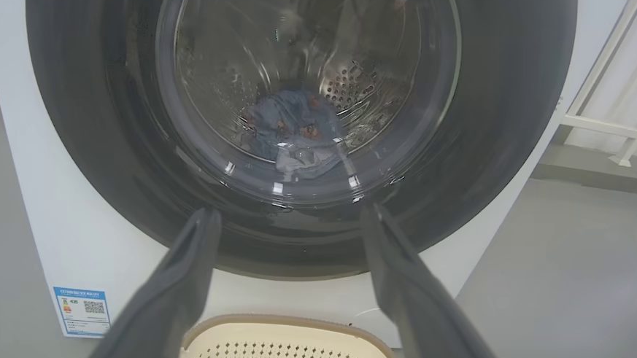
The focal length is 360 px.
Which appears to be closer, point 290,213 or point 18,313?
point 290,213

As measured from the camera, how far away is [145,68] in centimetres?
33.3

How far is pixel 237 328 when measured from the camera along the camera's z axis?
0.486 metres

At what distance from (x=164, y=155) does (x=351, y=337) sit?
0.354 meters

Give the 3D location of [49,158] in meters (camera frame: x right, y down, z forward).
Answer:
(-0.285, -0.022, 0.360)

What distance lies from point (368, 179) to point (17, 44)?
386 millimetres

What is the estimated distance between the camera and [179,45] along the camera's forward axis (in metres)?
0.336

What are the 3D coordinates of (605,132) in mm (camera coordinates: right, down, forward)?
(1213, -198, 1514)

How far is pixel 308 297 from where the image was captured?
1.734 feet

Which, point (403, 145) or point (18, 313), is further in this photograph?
point (18, 313)

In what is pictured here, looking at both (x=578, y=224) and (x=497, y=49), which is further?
(x=578, y=224)

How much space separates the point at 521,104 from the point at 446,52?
0.090m

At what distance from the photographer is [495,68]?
34.7cm

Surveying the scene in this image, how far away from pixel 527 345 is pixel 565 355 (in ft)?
0.276

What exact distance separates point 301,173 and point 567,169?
4.706 ft

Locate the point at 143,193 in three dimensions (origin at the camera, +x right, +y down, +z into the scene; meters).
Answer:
(-0.183, 0.016, 0.364)

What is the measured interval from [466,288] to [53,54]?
87.6cm

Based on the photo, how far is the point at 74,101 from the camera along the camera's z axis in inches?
11.85

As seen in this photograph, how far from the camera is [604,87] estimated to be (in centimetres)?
145.3

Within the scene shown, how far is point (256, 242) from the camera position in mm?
423

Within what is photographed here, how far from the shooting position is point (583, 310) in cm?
86.4

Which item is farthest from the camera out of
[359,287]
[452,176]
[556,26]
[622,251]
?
[622,251]

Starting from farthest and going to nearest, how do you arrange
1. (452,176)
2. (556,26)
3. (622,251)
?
(622,251) → (452,176) → (556,26)
